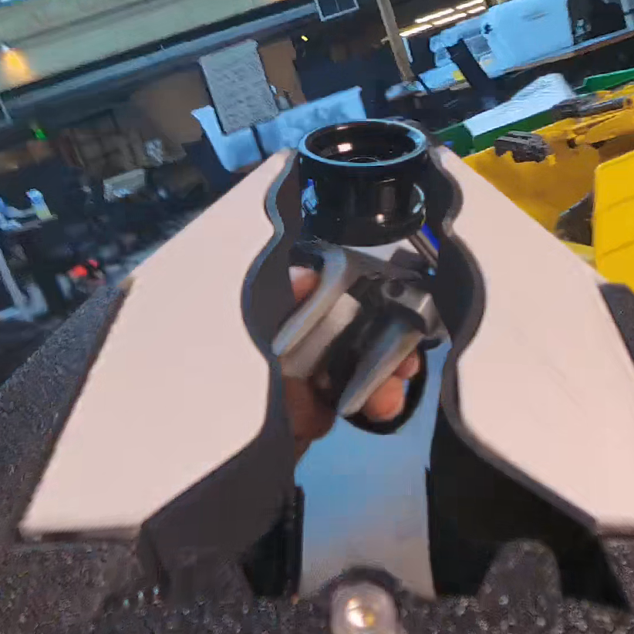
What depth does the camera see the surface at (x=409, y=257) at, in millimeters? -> approximately 183 mm
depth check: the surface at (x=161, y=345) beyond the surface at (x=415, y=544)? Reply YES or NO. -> NO
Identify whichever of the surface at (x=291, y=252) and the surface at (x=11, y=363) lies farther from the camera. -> the surface at (x=11, y=363)
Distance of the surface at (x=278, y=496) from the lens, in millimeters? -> approximately 79 mm
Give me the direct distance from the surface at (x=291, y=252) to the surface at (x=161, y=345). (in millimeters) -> approximately 159 mm
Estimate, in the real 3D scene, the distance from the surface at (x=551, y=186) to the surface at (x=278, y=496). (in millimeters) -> approximately 515 mm
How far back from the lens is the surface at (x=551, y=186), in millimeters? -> approximately 525 mm
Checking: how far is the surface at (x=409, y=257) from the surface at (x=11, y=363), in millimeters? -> approximately 319 mm
